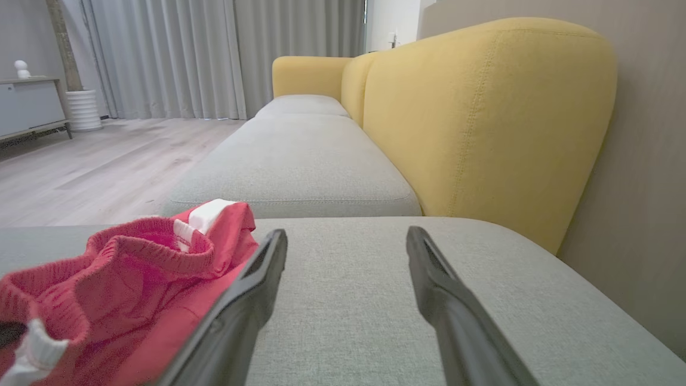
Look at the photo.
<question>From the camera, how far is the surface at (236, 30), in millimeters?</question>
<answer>Approx. 3232 millimeters</answer>
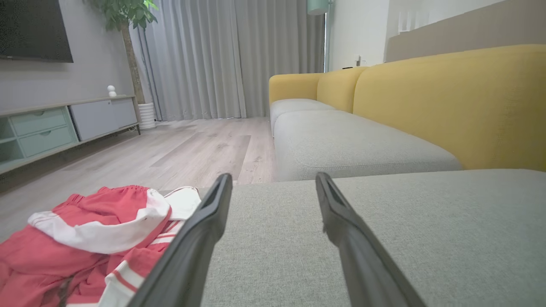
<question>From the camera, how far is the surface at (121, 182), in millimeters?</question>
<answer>Approx. 1353 millimeters</answer>
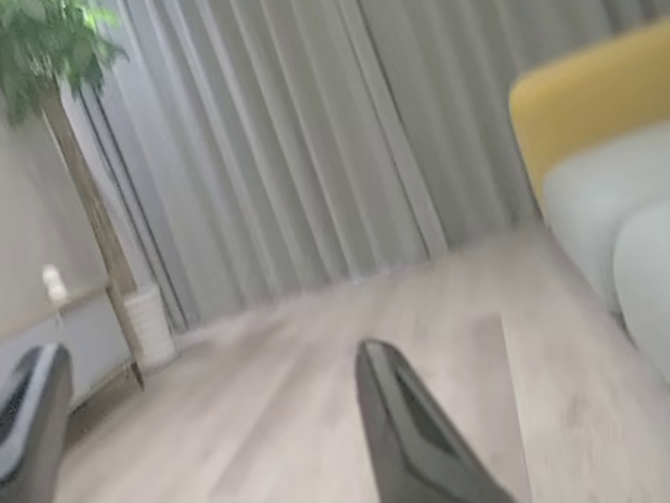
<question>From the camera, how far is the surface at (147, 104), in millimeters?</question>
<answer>Approx. 3800 millimeters</answer>
